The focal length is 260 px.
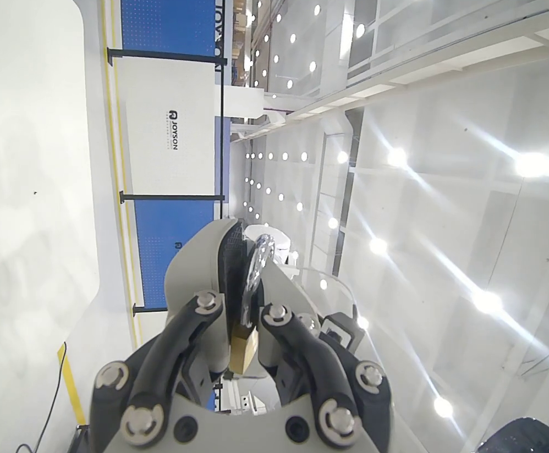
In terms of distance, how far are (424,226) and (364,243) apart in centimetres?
202.9

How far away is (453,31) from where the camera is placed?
5.812 meters

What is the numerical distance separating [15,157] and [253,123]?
1235.6 cm

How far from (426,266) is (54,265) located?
27.503 feet

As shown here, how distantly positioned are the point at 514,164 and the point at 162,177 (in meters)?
6.978

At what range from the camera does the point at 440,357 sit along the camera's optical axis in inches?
272.20

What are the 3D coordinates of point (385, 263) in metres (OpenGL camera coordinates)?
(3.458, -1.146, -8.432)

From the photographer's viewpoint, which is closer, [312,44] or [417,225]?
[417,225]

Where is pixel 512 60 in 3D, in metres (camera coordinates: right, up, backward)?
(4.404, 3.083, -5.048)

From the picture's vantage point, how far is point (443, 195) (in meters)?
7.106

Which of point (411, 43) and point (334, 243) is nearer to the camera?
point (411, 43)

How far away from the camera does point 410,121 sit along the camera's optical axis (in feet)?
25.433

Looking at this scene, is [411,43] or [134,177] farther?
[411,43]

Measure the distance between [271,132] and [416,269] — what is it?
814.2 cm

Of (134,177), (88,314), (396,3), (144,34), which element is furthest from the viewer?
(396,3)

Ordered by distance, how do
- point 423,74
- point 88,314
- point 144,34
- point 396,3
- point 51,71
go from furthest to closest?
point 396,3
point 423,74
point 144,34
point 88,314
point 51,71

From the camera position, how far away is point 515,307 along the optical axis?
5.789m

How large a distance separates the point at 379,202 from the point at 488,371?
5200mm

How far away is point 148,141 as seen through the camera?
107.40 inches

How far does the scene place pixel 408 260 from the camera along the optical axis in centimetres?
783.4

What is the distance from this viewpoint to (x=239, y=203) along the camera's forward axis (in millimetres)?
11880

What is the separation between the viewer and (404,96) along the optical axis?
783.5cm

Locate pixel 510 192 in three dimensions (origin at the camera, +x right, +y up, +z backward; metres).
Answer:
(5.063, 0.738, -5.900)
